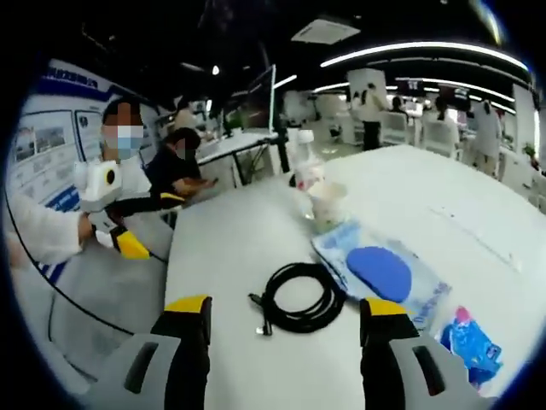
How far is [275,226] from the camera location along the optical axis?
373 mm

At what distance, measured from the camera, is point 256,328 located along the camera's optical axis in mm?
191

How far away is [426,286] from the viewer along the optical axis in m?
0.177

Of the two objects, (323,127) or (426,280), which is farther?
(323,127)

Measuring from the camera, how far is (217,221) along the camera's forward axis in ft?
1.417

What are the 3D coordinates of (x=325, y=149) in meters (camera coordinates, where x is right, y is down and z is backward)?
(0.905, -1.329, -3.563)

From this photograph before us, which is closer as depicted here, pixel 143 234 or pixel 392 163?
pixel 143 234

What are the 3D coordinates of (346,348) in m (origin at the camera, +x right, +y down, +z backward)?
(0.071, 0.150, -0.150)

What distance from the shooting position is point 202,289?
0.255m

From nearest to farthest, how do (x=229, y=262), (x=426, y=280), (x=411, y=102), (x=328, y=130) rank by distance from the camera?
1. (x=426, y=280)
2. (x=229, y=262)
3. (x=411, y=102)
4. (x=328, y=130)

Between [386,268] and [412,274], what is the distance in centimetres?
4.3

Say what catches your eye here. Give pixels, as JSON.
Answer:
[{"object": "black cable coil", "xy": [299, 297]}]

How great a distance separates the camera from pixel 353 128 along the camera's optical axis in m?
3.418

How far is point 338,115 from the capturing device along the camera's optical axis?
3.574 meters

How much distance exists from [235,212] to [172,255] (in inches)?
7.67

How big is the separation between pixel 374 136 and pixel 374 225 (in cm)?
312.5

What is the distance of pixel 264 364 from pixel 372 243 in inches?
9.20

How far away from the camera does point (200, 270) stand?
0.958 feet
